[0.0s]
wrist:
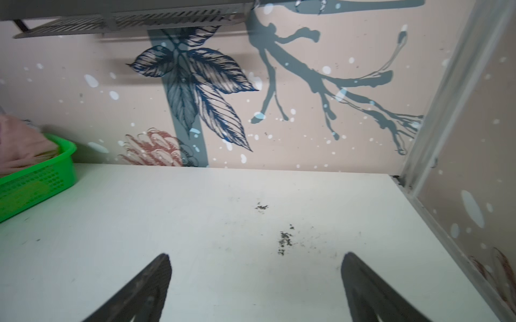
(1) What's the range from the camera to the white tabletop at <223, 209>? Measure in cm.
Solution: 41.7cm.
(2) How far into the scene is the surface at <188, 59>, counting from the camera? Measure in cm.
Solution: 43.8cm.
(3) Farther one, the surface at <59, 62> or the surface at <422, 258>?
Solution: The surface at <59, 62>.
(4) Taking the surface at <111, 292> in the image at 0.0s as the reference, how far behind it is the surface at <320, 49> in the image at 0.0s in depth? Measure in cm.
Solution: 10.9cm.
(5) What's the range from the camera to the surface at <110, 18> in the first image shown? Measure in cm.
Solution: 26.2cm.
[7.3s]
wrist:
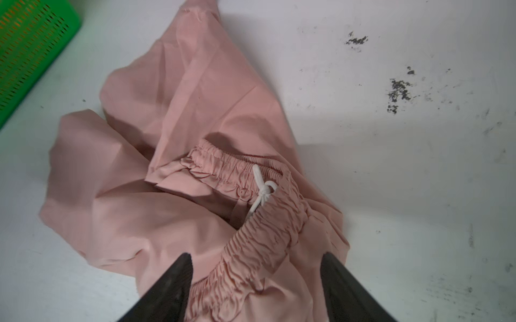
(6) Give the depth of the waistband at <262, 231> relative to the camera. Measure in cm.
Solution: 14.1cm.
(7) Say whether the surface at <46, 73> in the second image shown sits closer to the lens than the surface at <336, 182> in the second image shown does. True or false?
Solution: False.
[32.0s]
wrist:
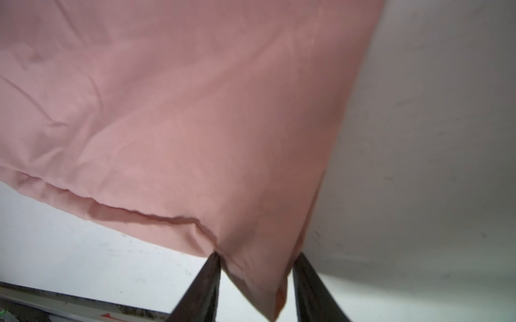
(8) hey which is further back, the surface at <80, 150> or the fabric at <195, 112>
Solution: The surface at <80, 150>.
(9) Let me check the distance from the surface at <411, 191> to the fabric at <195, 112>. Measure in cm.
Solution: 9.2cm.
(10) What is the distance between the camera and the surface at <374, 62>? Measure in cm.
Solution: 6.0cm.
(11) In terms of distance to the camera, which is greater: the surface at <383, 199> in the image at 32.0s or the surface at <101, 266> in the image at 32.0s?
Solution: The surface at <101, 266> in the image at 32.0s.
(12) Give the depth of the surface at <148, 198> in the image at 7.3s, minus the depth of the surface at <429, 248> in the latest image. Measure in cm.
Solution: 10.4cm.
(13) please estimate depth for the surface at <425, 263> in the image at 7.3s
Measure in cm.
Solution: 18.0cm.
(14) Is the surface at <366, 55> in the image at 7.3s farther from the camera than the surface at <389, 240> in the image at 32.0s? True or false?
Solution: True.
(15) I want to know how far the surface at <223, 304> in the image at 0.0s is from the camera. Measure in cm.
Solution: 26.6cm.
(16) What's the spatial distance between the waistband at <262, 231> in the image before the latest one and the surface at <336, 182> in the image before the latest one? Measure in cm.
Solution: 11.9cm.
